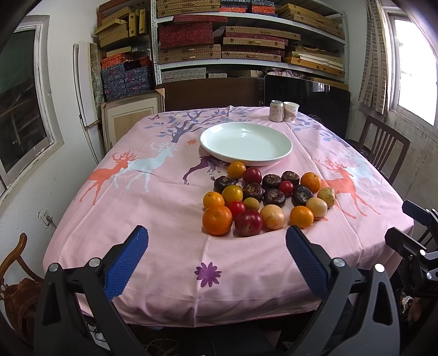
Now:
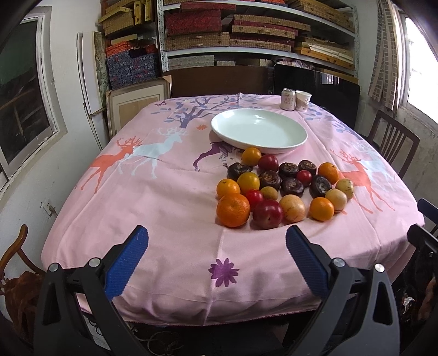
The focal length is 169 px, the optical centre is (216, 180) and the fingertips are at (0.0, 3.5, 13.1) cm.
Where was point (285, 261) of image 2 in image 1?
[265, 264]
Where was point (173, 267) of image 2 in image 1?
[164, 270]
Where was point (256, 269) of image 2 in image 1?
[237, 272]
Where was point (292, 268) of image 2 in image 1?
[272, 271]
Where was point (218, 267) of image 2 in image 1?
[202, 269]
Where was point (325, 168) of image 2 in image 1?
[307, 178]
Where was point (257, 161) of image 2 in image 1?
[242, 174]
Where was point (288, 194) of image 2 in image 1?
[269, 204]
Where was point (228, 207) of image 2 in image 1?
[212, 217]
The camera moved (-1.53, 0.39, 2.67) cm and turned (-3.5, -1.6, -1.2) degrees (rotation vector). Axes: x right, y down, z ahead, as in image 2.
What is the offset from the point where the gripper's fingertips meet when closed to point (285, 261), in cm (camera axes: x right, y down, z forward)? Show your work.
Same point in image 1: (265, 264)
Lens distortion: too large to triangulate
Estimated depth ≈ 16.6 cm
Right of the camera ≈ 7.9 cm
Down from the camera ≈ 9.3 cm
From the fingertips = (right, down, depth) − fingertips = (7.9, 9.3, 16.6) − (0.0, 3.5, 13.1) = (7.9, 5.8, 3.5) cm
Between the fingers? no
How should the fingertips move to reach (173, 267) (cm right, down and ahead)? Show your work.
Same point in image 1: (164, 270)
Lens distortion: too large to triangulate
Estimated depth ≈ 17.2 cm
Right of the camera ≈ -4.9 cm
Down from the camera ≈ 10.0 cm
From the fingertips = (right, down, depth) − fingertips = (-4.9, 10.0, 17.2) − (0.0, 3.5, 13.1) = (-4.9, 6.5, 4.1) cm
Between the fingers? no
